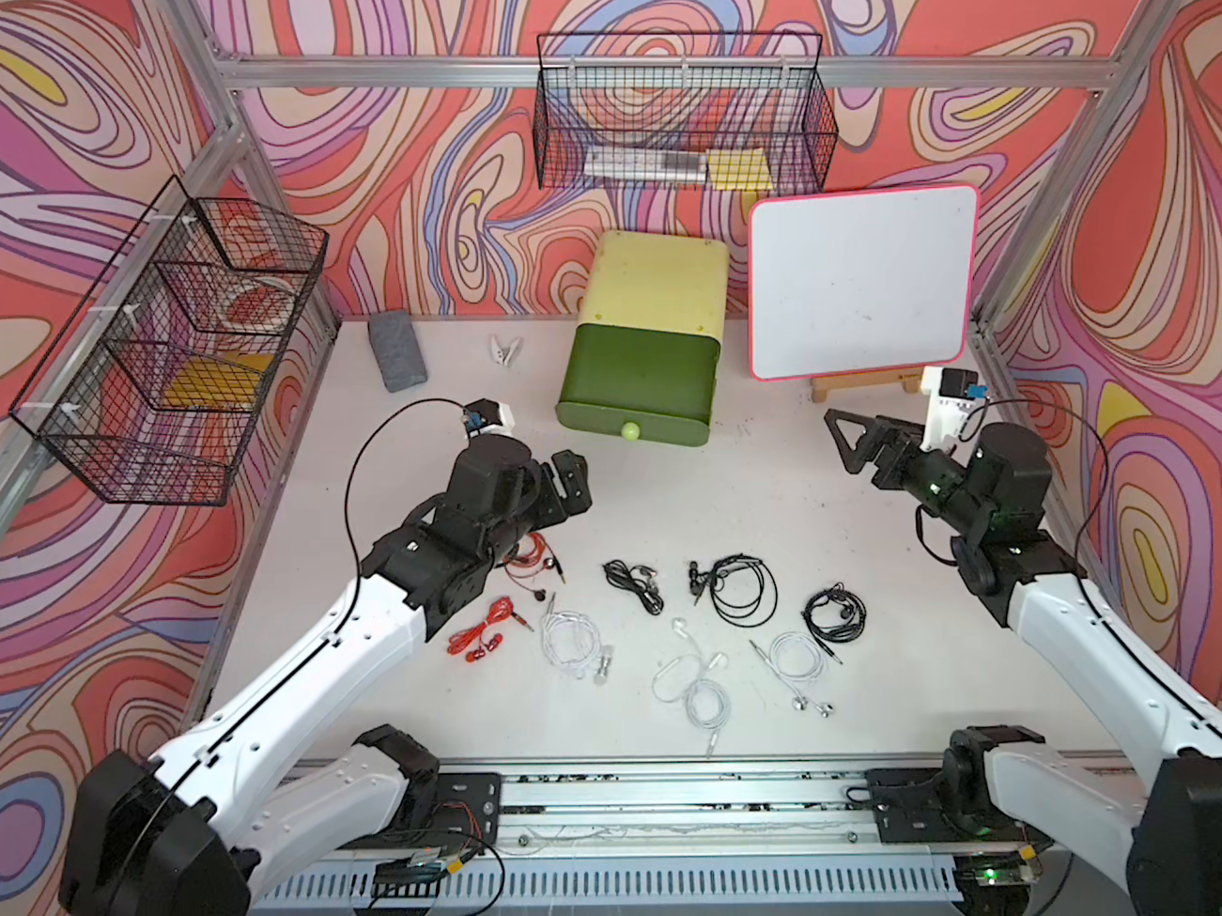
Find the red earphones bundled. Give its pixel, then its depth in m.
(502, 608), 0.884 m
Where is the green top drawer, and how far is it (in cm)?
(643, 382), 94.0 cm
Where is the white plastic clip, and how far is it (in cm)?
(499, 356), 114.2 cm
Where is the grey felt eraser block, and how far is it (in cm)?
(393, 334), 116.6 cm
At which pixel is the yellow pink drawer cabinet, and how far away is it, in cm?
(642, 279), 97.3 cm
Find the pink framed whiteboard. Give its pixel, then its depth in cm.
(854, 281), 102.7 cm
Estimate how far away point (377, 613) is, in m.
0.51
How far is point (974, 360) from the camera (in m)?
1.17
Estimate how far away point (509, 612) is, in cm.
88.6
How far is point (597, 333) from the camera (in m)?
0.93
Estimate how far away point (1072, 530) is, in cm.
101.4
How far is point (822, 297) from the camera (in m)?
1.03
